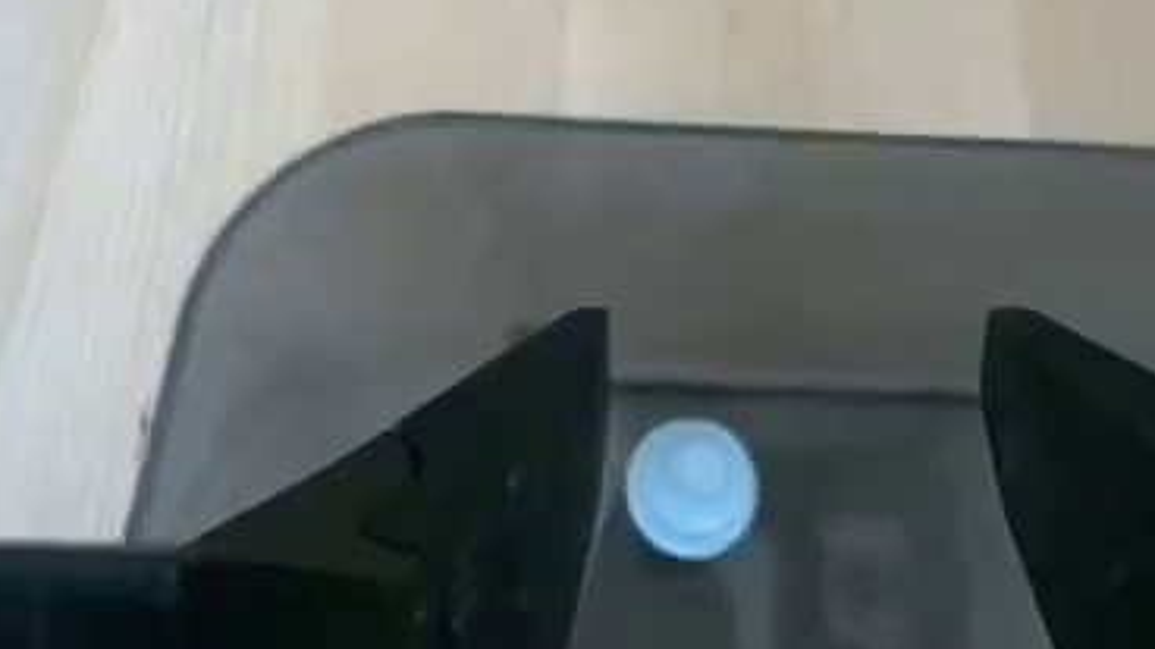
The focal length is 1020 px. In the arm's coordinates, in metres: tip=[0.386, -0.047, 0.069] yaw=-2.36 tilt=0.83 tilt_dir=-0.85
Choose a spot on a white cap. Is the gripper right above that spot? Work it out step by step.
White cap: pixel (688, 493)
Where the gripper would land: (747, 430)
Offset right in the picture ≈ -0.008 m
Offset up in the picture ≈ -0.009 m
Picture right, in the arm's axes = (cos(yaw), sin(yaw)) = (cos(-2.36), sin(-2.36)) = (-0.710, -0.704)
Picture up, in the arm's axes = (-sin(yaw), cos(yaw)) = (0.704, -0.710)
Move = offset right * picture right + offset up * picture up = -0.008 * (-0.710, -0.704) + (-0.009) * (0.704, -0.710) = (-0.001, 0.012) m
Target = tip + move = (0.386, -0.047) + (-0.001, 0.012) = (0.385, -0.035) m
Length of the move = sqrt((-0.001)^2 + 0.012^2) = 0.012 m
Lined up (within 0.02 m)? 0.012 < 0.02, so yes
